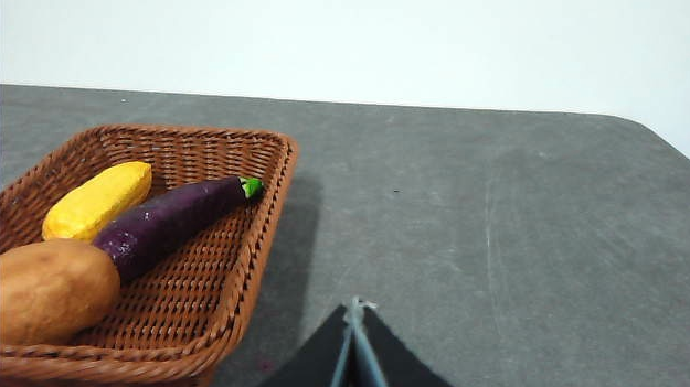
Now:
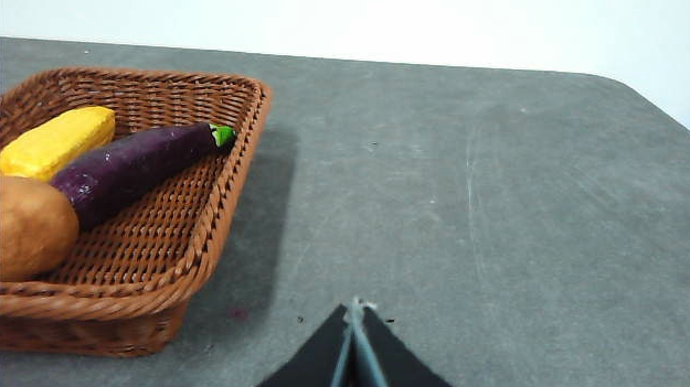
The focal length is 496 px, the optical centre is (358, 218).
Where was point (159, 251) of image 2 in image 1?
[193, 305]
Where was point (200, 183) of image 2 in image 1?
[230, 234]
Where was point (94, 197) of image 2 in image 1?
[134, 254]
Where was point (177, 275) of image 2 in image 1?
[212, 338]
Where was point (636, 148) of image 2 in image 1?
[655, 193]
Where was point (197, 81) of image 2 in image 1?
[228, 136]
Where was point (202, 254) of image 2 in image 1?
[235, 316]
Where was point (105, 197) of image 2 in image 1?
[144, 254]
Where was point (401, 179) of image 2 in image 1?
[421, 227]
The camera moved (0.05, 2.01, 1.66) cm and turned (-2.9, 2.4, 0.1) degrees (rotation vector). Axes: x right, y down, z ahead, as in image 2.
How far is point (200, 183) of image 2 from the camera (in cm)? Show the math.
Same point in image 1: (230, 234)
Lens distortion: small
With the camera's turn undone = (230, 234) rotated by (2.9, -2.4, -0.1) degrees = (208, 209)
Disparity in y = 209 − 183 = 26 px
Pixels from centre = 209 − 218 = -9 px
Depth = (focal length × move down − pixels from centre × move ahead) ÷ disparity = (496 × 2.01 − (-9) × 1.66) ÷ 26 = (996.96 − (-14.94)) ÷ 26 = 1011.9 ÷ 26 = 38.9 cm
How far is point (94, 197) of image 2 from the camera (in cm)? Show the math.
Same point in image 1: (134, 254)
Lens distortion: small
With the camera's turn undone = (134, 254) rotated by (2.9, -2.4, -0.1) degrees = (109, 230)
Disparity in y = 230 − 197 = 33 px
Pixels from centre = 230 − 218 = 12 px
Depth = (focal length × move down − pixels from centre × move ahead) ÷ disparity = (496 × 2.01 − 12 × 1.66) ÷ 33 = (996.96 − 19.92) ÷ 33 = 977.04 ÷ 33 = 29.6 cm
